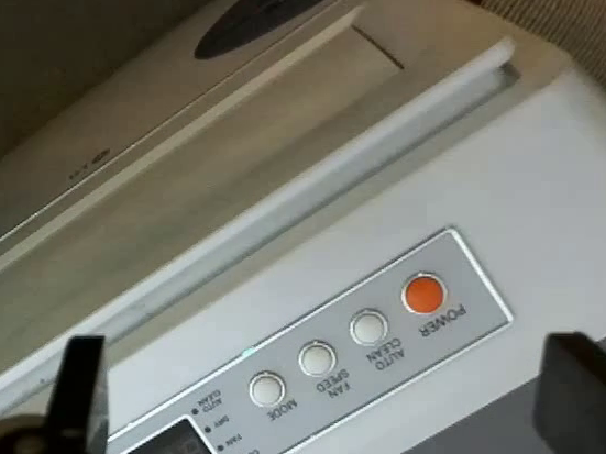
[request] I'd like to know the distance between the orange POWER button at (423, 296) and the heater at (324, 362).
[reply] Straight line: 1.9 in.
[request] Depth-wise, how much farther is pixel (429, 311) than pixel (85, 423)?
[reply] My estimate is 8.7 in.
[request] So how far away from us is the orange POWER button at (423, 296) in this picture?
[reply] Depth: 13.4 in.
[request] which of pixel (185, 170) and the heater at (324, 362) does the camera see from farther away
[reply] Pixel (185, 170) is more distant.
